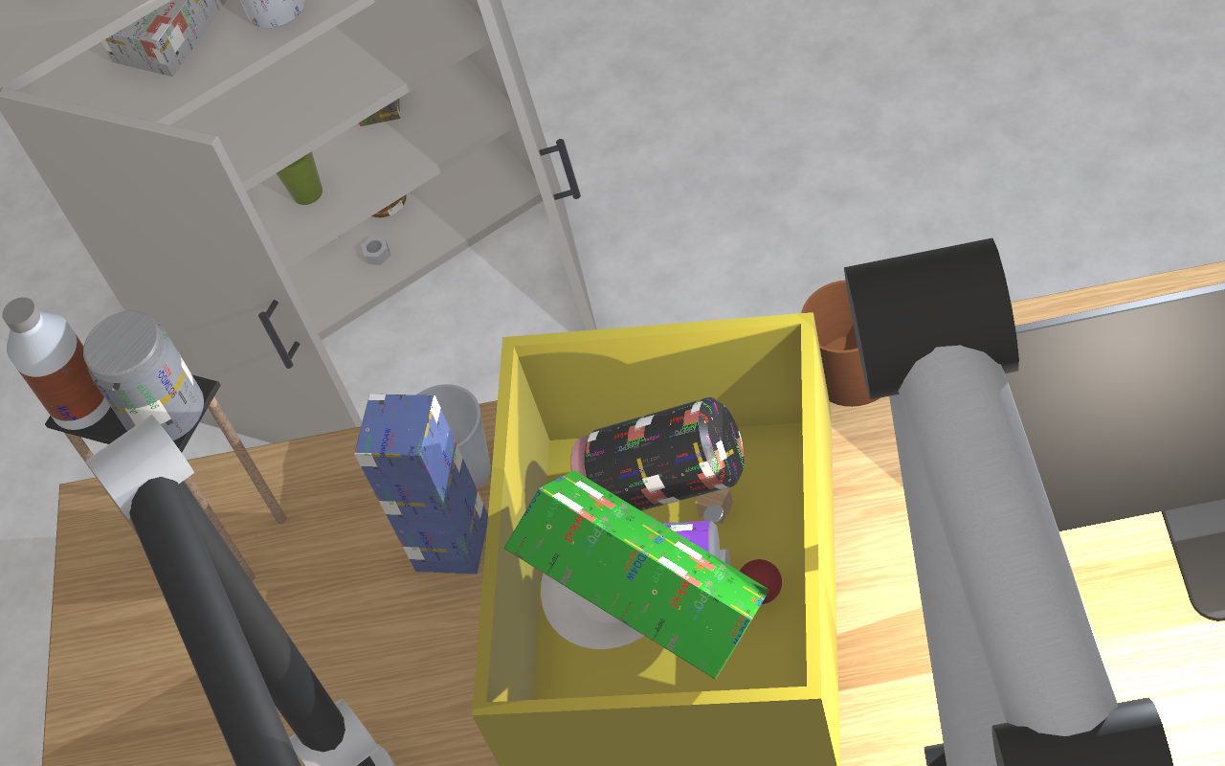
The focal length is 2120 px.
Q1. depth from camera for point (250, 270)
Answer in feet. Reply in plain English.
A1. Its depth is about 8.8 feet.

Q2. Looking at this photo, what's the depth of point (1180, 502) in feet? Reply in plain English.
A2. I'd say 6.2 feet.

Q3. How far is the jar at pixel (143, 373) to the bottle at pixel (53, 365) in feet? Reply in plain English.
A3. Best guess: 0.3 feet.

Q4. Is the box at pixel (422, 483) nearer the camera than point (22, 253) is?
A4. yes

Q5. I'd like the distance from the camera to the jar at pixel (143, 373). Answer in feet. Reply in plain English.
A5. Close to 6.1 feet.

